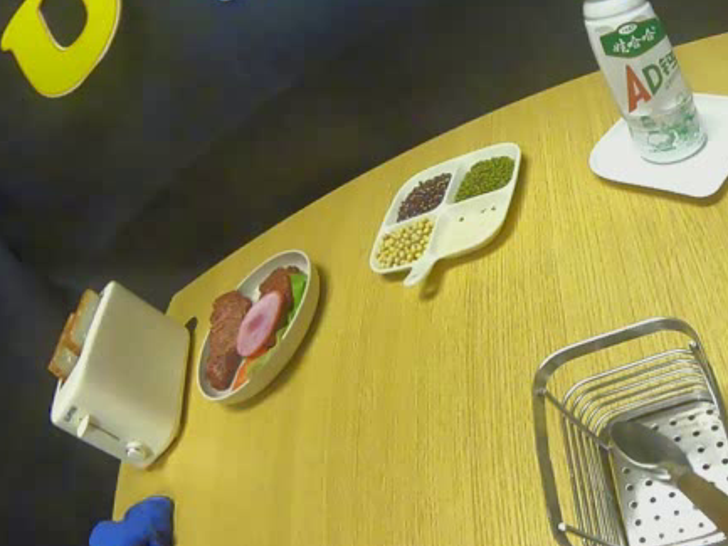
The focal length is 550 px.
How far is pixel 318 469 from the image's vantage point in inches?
16.56

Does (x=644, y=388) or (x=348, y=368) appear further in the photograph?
(x=348, y=368)

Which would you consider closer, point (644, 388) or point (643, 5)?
point (644, 388)

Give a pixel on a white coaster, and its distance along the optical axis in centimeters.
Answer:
(720, 158), 34.9 centimeters

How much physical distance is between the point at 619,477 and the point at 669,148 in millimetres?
298

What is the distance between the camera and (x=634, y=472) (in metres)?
0.225

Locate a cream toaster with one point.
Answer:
[121,375]

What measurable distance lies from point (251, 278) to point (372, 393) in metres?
0.346

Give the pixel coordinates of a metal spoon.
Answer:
[720, 506]

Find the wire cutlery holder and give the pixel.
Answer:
(564,452)

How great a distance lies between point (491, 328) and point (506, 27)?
0.448 metres

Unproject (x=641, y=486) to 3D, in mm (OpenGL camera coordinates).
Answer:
(126, -117, -218)

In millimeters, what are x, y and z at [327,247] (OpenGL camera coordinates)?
(-48, 36, -696)

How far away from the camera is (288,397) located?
0.519 metres

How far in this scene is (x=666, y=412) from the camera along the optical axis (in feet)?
0.775

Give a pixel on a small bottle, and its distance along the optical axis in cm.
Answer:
[643,68], 33.9 cm

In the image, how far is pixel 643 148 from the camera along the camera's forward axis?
39.7 centimetres

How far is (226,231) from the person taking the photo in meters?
0.959

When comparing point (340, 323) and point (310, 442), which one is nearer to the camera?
point (310, 442)

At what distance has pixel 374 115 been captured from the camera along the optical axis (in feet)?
2.430

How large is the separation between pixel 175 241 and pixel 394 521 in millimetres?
816

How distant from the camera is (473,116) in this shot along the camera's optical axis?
2.302ft
